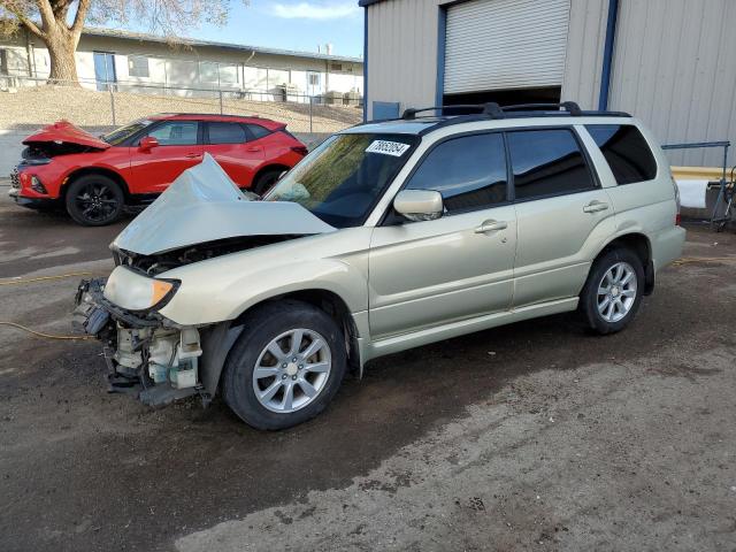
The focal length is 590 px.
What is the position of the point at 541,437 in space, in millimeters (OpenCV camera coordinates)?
(991, 925, 3385)

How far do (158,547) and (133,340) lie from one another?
1104 millimetres

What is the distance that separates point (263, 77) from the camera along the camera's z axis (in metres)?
35.1

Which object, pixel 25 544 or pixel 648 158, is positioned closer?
pixel 25 544

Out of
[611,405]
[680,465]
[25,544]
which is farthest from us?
[611,405]

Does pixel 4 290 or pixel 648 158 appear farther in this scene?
pixel 4 290

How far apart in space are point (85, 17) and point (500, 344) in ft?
84.8

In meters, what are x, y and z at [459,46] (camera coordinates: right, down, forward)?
(2.21, -5.53, 14.27)

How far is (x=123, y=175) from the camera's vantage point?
9758 millimetres

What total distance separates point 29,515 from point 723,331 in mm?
5176

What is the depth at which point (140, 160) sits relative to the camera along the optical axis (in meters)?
9.84

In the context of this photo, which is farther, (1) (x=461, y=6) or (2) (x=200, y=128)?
(1) (x=461, y=6)

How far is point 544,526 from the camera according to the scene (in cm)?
266

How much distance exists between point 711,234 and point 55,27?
78.1 feet

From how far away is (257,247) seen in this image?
3338 millimetres

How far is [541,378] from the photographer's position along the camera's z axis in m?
4.14

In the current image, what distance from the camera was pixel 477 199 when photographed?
3996mm

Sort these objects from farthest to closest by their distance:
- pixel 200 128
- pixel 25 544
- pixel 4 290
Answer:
pixel 200 128, pixel 4 290, pixel 25 544

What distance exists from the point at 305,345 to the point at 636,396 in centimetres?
220

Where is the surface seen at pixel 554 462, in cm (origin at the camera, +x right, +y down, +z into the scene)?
(99, 99, 313)

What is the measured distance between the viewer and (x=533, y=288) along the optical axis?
4.28 m

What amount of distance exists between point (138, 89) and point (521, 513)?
3209 cm

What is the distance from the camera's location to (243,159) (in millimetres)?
10492
